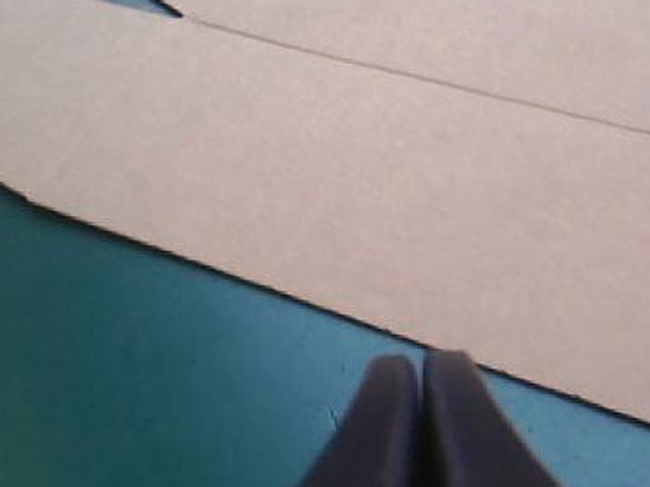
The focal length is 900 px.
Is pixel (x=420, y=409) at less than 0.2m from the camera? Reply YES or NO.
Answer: YES
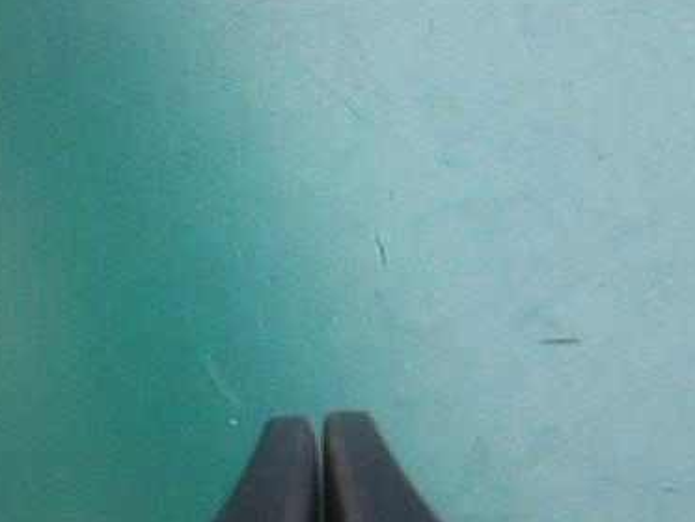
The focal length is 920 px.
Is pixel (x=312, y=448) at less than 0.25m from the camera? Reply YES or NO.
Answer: YES
